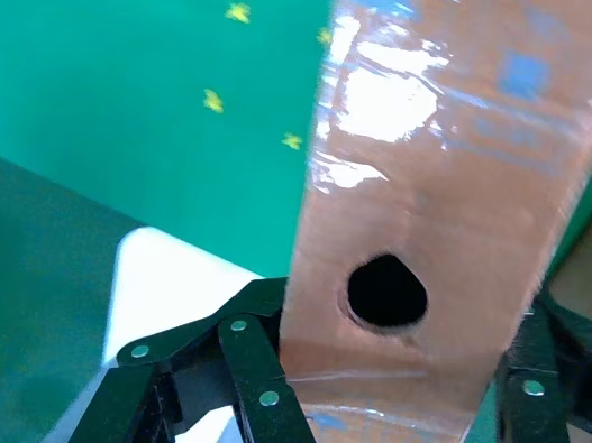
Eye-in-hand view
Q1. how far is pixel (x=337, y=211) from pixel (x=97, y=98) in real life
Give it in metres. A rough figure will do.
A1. ~0.34m

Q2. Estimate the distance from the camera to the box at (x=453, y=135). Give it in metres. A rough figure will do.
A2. ~0.09m

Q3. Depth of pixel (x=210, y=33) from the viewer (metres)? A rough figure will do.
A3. ~0.34m

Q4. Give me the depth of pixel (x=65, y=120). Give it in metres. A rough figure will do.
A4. ~0.41m

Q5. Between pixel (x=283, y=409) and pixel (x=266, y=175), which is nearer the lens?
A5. Pixel (x=283, y=409)

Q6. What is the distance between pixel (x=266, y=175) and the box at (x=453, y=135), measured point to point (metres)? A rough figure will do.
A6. ~0.29m

